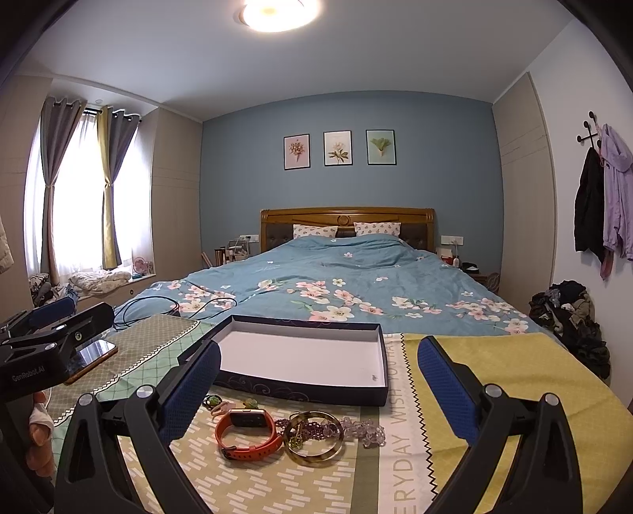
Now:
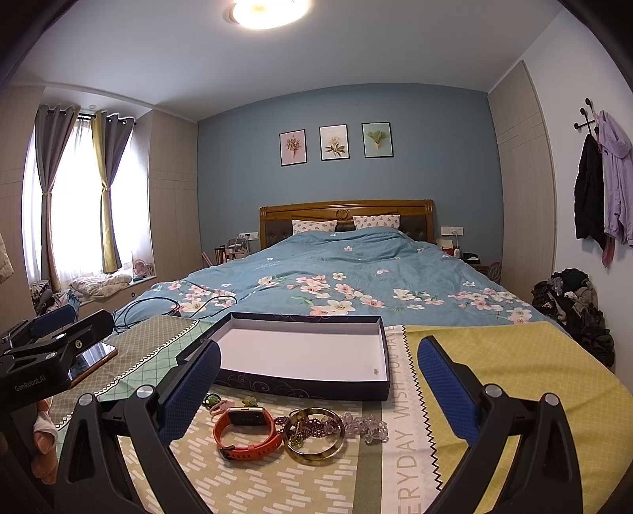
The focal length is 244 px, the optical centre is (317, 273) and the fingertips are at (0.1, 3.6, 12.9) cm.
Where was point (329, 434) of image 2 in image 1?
[328, 437]
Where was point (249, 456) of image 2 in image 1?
[250, 456]
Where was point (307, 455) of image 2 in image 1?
[306, 456]
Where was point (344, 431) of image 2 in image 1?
[343, 434]
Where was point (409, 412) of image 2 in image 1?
[406, 418]
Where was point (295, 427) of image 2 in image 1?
[295, 430]
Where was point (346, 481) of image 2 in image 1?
[344, 483]
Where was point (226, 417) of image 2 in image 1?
[228, 418]
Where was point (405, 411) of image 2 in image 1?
[402, 416]
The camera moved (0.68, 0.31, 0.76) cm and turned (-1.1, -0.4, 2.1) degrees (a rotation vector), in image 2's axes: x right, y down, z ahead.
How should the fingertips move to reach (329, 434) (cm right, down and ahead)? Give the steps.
Same point in image 1: (328, 437)
Lens distortion: too large to triangulate
Depth ≈ 21.1 cm
Right of the camera ≈ 1.2 cm
Down from the camera ≈ 16.5 cm
Offset = (right, down, depth) − fingertips = (1.2, 16.5, 21.1) − (0.1, 3.6, 12.9) = (1.1, 12.9, 8.2) cm
Between the fingers? no
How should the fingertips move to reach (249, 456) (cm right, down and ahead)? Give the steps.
Same point in image 1: (250, 456)
Lens distortion: too large to triangulate
Depth ≈ 17.5 cm
Right of the camera ≈ -6.4 cm
Down from the camera ≈ 17.2 cm
Offset = (right, down, depth) − fingertips = (-6.4, 17.2, 17.5) − (0.1, 3.6, 12.9) = (-6.5, 13.6, 4.6) cm
Between the fingers? no
